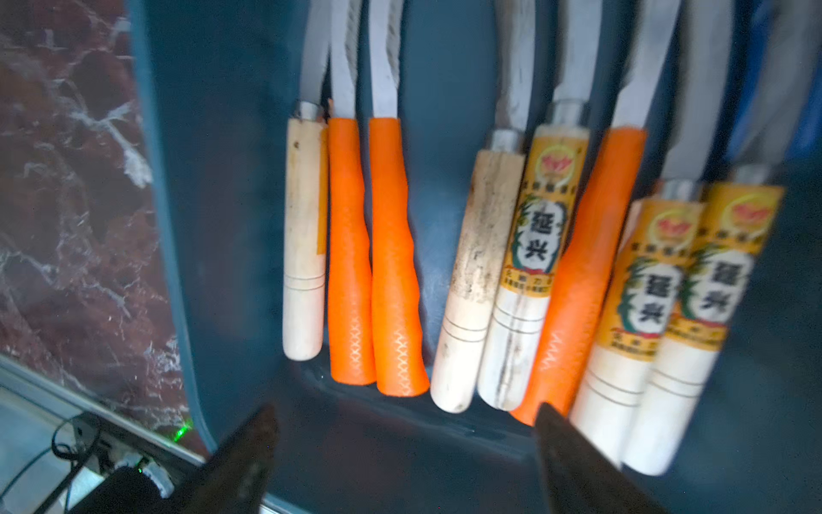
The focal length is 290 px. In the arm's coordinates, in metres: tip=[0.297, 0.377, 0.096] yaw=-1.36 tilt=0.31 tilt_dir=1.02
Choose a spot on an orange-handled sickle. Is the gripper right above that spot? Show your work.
Orange-handled sickle: pixel (395, 288)
Going straight down, the gripper lands at: (437, 309)
Error right in the picture ≈ -0.022 m
Error up in the picture ≈ 0.016 m
Picture right, in the arm's axes = (cos(yaw), sin(yaw)) = (cos(-1.36), sin(-1.36)) = (0.209, -0.978)
Picture up, in the arm's axes = (-sin(yaw), cos(yaw)) = (0.978, 0.209)
Move = error right × picture right + error up × picture up = -0.022 × (0.209, -0.978) + 0.016 × (0.978, 0.209) = (0.011, 0.025) m
Goal = tip + move = (0.297, 0.377) + (0.011, 0.025) = (0.308, 0.402) m
Distance to move = √(0.011² + 0.025²) = 0.027 m
Lined up (within 0.02 m)? 0.027 ≥ 0.02, so no
